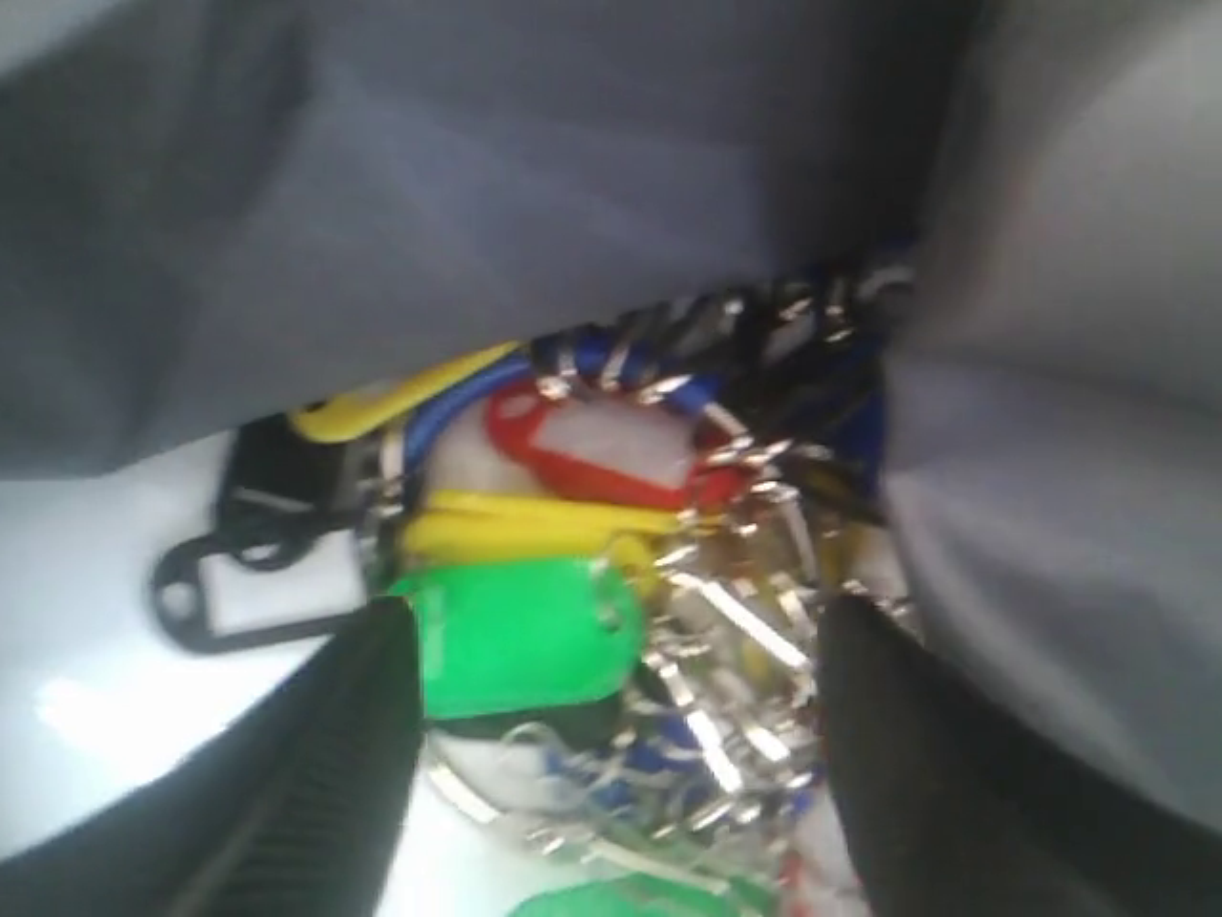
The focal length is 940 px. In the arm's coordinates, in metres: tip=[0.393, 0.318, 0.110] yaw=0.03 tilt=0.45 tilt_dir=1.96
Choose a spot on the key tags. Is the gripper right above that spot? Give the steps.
Key tags: at (526, 633)
Where the gripper would land: (652, 635)
Offset right in the image ≈ -0.021 m
Offset up in the image ≈ 0.001 m
Image right, in the arm's axes = (cos(yaw), sin(yaw)) = (cos(0.03), sin(0.03)) = (1.000, 0.030)
Image up, in the arm's axes = (-sin(yaw), cos(yaw)) = (-0.030, 1.000)
Move = offset right × image right + offset up × image up = -0.021 × (1.000, 0.030) + 0.001 × (-0.030, 1.000) = (-0.021, 0.000) m
Target = tip + move = (0.393, 0.318) + (-0.021, 0.000) = (0.372, 0.318) m
Distance to move = √((-0.021)² + 0.000²) = 0.021 m
Lined up (within 0.02 m)? 0.021 ≥ 0.02, so no
